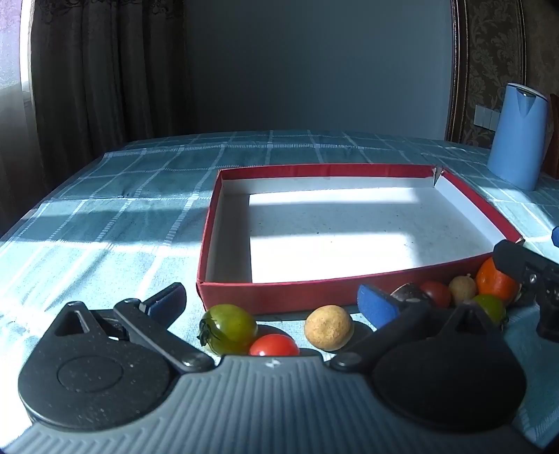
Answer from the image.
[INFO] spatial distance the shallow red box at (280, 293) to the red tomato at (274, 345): 4 centimetres
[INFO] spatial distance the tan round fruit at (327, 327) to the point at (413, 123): 114 centimetres
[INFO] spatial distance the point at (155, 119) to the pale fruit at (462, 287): 123 centimetres
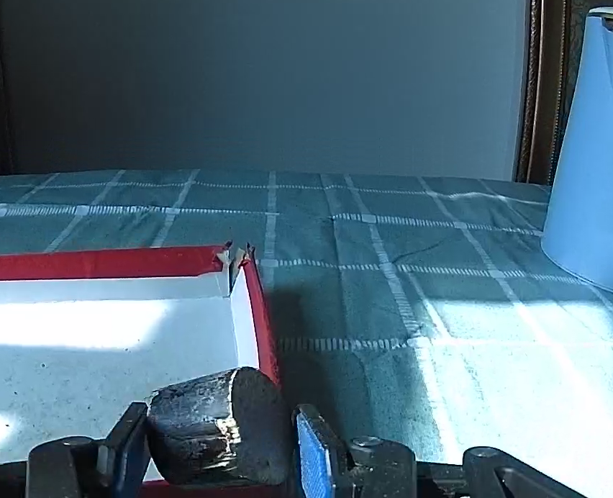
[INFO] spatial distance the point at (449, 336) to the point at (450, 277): 9 centimetres
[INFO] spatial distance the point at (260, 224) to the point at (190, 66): 77 centimetres
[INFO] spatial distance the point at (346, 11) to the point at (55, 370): 95 centimetres
